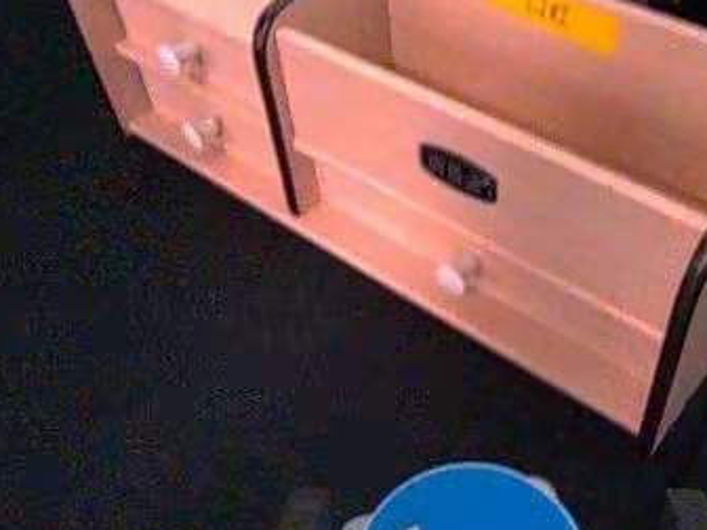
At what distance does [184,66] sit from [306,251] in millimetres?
86

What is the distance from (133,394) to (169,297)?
4.4 centimetres

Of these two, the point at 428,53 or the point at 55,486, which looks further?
the point at 428,53

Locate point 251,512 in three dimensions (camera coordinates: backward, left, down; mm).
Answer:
(-264, 31, 77)

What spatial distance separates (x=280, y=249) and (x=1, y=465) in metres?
0.12

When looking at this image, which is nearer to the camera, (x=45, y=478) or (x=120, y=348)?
(x=45, y=478)

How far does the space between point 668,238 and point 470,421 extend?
0.10 m

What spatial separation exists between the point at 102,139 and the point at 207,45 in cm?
10.3

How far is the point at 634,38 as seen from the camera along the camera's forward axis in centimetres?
24.6

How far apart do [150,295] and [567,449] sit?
0.551ft

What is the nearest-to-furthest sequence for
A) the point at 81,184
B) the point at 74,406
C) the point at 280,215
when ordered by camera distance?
1. the point at 74,406
2. the point at 280,215
3. the point at 81,184

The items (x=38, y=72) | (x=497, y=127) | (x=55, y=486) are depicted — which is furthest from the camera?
(x=38, y=72)

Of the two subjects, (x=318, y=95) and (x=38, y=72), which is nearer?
(x=318, y=95)

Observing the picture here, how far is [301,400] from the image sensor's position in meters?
0.29

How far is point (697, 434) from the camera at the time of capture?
0.26 meters

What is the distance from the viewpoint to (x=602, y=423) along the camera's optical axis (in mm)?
266

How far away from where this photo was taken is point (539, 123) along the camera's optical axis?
29.6cm

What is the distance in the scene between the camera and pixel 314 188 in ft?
1.10

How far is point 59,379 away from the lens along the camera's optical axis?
308 mm

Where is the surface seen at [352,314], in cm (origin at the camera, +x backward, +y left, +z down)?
(-31.1, 0.0, 1.8)

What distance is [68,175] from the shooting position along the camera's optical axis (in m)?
0.39

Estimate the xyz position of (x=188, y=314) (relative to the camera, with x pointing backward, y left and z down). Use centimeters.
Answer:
(-32.1, 6.1, 1.8)

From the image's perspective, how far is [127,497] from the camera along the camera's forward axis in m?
0.27
